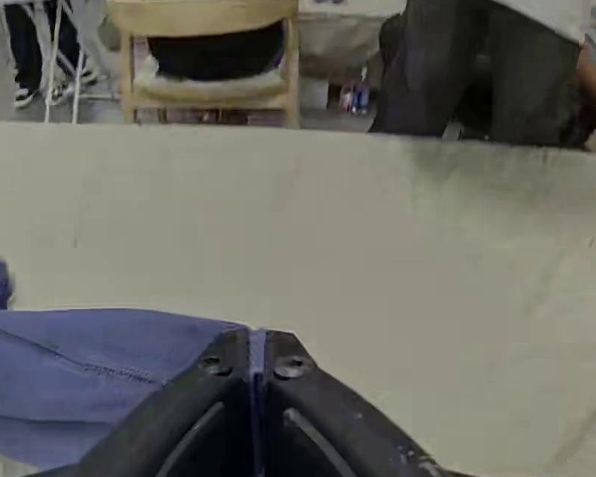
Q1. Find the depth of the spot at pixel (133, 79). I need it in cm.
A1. About 115.0 cm

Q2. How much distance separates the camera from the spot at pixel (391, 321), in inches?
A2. About 20.4 in

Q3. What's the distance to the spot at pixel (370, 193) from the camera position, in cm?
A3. About 70.2 cm

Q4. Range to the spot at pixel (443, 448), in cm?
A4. About 40.2 cm

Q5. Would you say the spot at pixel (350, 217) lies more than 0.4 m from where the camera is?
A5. Yes

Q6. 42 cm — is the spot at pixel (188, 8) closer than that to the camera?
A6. No

